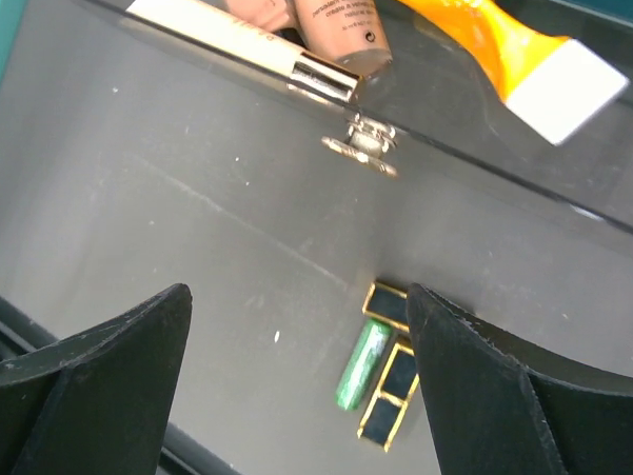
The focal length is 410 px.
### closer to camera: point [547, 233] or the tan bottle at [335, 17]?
The tan bottle at [335, 17], it seems.

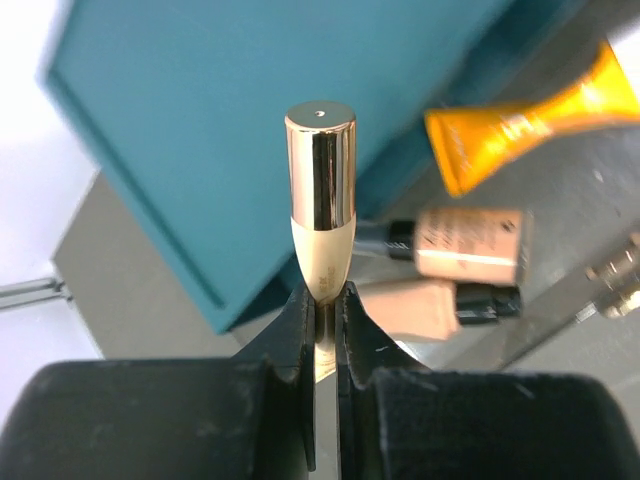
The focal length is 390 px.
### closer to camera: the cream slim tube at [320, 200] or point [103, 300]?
The cream slim tube at [320, 200], it seems.

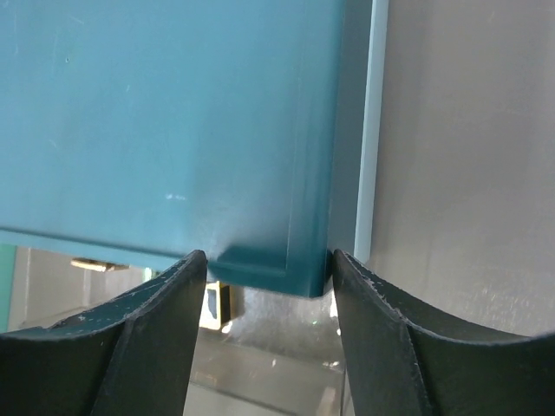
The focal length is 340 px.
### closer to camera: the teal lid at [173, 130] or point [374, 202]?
The teal lid at [173, 130], it seems.

